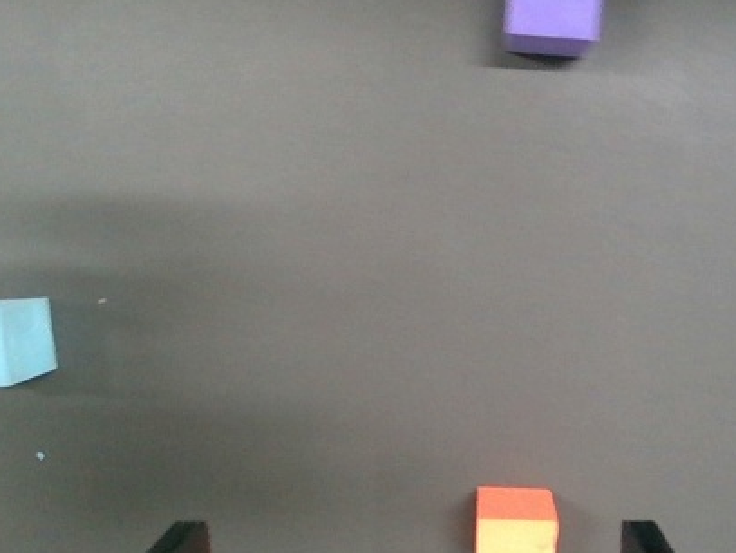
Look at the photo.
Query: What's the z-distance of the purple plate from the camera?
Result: I don't see any purple plate in this image.
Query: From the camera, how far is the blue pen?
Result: I don't see the blue pen anywhere in the frame.
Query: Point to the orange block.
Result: column 516, row 541
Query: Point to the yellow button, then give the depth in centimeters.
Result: I don't see a yellow button.
